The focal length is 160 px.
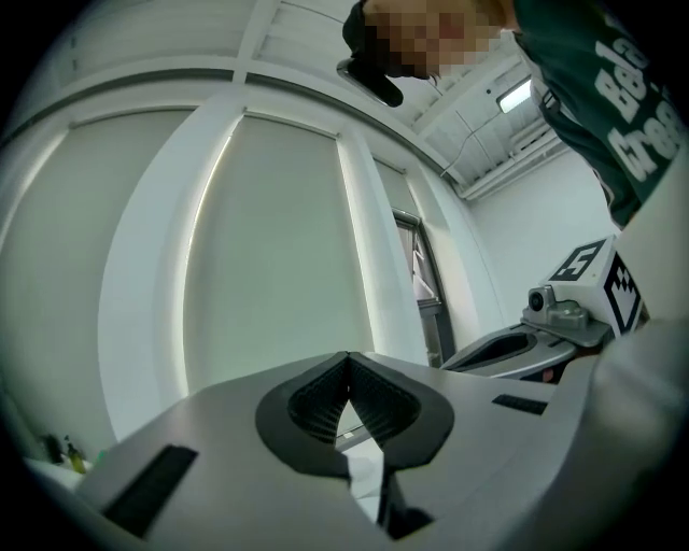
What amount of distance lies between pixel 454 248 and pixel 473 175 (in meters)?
1.974

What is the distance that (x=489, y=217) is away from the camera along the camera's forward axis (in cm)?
191.3

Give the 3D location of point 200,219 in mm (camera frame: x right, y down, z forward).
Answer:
(-592, -221, 508)

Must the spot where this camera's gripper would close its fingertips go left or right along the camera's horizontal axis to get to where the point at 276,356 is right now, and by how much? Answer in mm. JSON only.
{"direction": "left", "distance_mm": 262}

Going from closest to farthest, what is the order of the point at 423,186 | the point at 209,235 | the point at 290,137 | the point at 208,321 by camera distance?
1. the point at 208,321
2. the point at 209,235
3. the point at 290,137
4. the point at 423,186

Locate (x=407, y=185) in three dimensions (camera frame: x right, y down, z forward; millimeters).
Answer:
(629, -918, 1517)

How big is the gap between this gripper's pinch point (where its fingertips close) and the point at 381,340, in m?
0.659

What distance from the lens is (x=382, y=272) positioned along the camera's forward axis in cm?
71.4

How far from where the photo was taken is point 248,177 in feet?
2.171

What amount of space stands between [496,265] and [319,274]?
2511 millimetres

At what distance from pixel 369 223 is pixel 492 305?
151.8 centimetres

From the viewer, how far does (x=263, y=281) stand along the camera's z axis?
1.902 feet

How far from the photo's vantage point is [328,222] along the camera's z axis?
0.812m

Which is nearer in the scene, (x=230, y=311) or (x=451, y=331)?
(x=230, y=311)

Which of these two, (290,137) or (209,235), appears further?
(290,137)

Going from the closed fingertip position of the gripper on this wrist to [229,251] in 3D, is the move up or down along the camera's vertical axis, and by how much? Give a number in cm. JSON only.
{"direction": "up", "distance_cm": 13.9}

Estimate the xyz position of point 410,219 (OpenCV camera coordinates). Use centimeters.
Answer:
(56.2, -48.3, 134.5)

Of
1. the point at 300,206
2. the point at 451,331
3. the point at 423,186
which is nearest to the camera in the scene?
the point at 300,206

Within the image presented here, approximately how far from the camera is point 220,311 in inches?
18.70

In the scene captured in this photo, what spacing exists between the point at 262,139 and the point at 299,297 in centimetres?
99.3

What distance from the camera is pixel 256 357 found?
1.600ft

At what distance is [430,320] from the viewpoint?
4.158ft

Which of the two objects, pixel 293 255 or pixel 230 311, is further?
pixel 293 255

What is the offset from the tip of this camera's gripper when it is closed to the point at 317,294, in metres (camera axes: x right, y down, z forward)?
(-0.133, 0.034, 0.557)

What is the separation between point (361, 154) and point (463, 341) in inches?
59.76

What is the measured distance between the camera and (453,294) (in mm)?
1157

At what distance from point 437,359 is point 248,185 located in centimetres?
175.4
